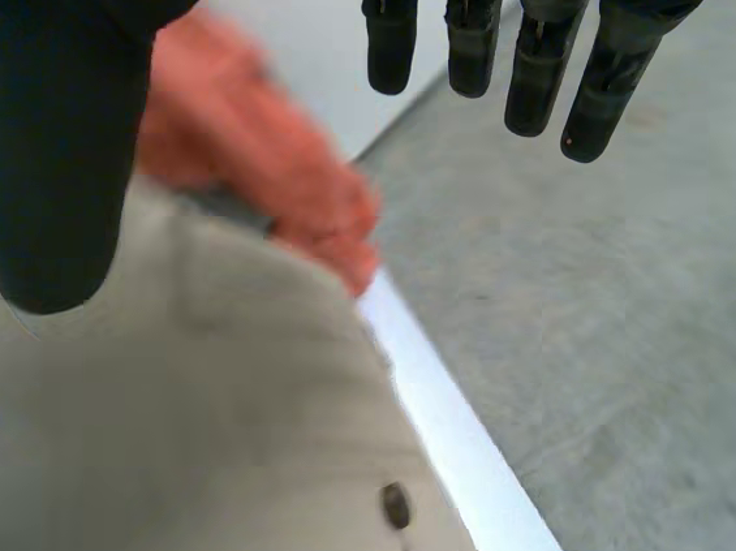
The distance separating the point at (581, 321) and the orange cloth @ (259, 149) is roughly 42.8 centimetres.
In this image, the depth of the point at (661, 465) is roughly 53.4 centimetres.
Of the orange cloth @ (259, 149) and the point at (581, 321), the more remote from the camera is the point at (581, 321).
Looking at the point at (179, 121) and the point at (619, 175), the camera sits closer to the point at (179, 121).
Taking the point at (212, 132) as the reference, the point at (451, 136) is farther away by 41.0 centimetres.
